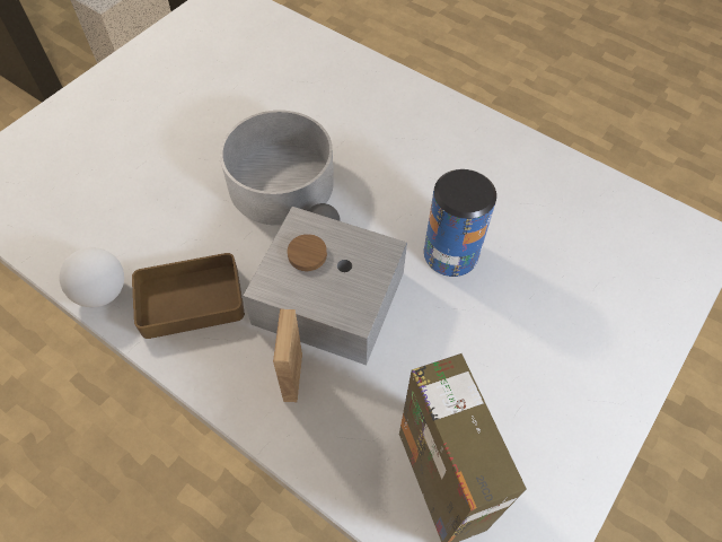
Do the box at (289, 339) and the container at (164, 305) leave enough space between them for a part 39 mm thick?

yes

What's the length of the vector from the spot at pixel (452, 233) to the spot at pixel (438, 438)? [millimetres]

approx. 255 mm

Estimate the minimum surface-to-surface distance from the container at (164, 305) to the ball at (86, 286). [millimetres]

approx. 8 mm

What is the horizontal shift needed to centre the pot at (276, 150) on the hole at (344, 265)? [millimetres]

approx. 188 mm

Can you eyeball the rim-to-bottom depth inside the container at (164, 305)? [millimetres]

approx. 24 mm

